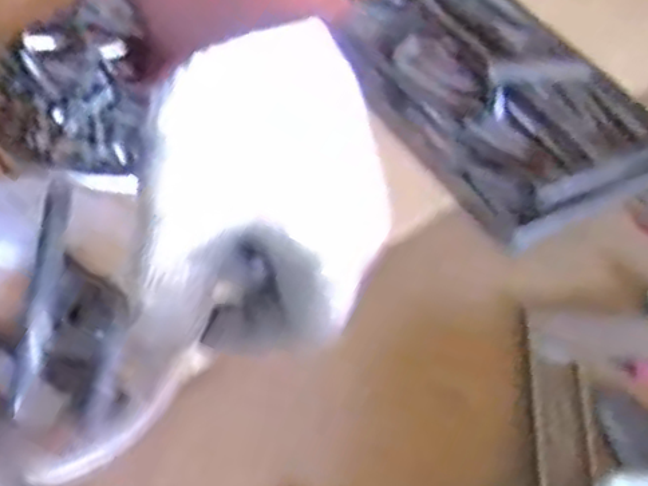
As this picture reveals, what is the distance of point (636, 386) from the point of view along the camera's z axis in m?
0.471

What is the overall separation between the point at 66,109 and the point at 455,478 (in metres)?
0.338

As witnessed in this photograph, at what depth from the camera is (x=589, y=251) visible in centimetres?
52.4

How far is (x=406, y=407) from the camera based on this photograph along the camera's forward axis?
0.458 m

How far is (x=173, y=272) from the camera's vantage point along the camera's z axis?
0.287 meters

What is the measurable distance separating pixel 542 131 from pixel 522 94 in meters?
0.034

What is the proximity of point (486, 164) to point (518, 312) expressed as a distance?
0.106 m

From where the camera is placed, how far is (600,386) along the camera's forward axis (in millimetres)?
471

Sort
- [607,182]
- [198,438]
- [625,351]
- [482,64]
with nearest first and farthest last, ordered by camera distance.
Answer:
1. [198,438]
2. [625,351]
3. [607,182]
4. [482,64]

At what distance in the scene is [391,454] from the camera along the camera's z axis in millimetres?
445

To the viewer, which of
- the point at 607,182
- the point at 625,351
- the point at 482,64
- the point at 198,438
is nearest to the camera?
the point at 198,438

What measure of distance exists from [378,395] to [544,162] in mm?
200

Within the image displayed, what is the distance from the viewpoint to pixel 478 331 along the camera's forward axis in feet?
1.594

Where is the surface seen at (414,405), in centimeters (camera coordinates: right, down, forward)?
(4.9, 8.8, 45.9)

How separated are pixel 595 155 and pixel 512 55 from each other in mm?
100

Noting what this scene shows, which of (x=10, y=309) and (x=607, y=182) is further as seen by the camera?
(x=607, y=182)

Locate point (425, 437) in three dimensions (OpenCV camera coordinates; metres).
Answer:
(0.054, 0.104, 0.453)

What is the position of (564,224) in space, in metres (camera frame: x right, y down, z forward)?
(0.147, -0.011, 0.522)

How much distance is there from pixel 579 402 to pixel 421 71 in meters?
0.261

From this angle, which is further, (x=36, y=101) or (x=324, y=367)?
(x=36, y=101)

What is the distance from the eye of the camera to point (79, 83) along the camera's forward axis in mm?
559

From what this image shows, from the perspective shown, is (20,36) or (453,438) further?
(20,36)

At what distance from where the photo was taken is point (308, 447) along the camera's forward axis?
1.444ft
